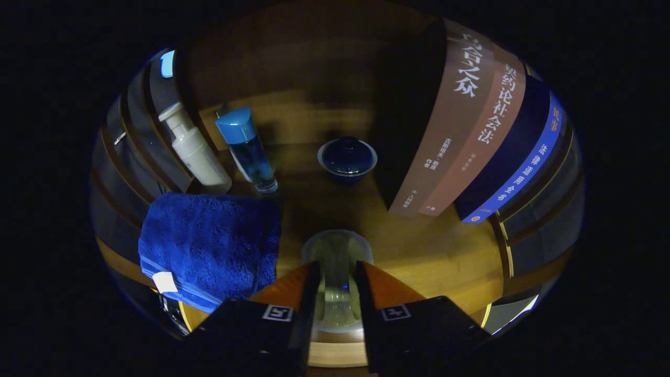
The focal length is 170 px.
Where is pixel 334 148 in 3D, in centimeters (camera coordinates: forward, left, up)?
(20.8, 0.6, 6.7)

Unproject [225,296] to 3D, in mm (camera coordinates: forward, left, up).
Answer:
(94, 95, -96)

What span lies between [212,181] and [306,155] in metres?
0.158

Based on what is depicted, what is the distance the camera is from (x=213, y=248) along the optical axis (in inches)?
4.67

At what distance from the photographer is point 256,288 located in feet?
0.423

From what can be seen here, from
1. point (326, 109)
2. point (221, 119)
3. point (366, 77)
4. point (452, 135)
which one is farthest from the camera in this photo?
point (326, 109)

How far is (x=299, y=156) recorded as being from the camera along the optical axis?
0.269 m

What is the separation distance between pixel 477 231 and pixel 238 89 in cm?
43.8

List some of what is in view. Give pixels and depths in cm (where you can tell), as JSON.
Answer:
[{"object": "wooden countertop", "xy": [434, 251], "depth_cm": 17.9}, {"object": "clear glass cup", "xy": [336, 262]}, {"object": "folded blue towel", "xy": [209, 243], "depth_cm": 12.0}, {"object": "lidded blue bowl", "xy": [347, 159], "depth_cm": 19.8}, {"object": "blue-capped tube", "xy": [246, 149], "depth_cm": 15.5}, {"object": "white pump bottle", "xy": [193, 149]}]

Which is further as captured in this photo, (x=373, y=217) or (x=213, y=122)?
(x=213, y=122)

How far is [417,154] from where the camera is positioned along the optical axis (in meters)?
0.124

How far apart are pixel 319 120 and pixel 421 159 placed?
0.184 meters

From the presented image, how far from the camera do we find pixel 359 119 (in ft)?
0.796

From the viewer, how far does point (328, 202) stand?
0.221 meters

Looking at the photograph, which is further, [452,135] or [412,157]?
[412,157]

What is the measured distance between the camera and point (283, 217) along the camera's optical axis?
0.683ft

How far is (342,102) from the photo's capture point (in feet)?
0.708

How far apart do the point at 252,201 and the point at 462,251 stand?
267 millimetres
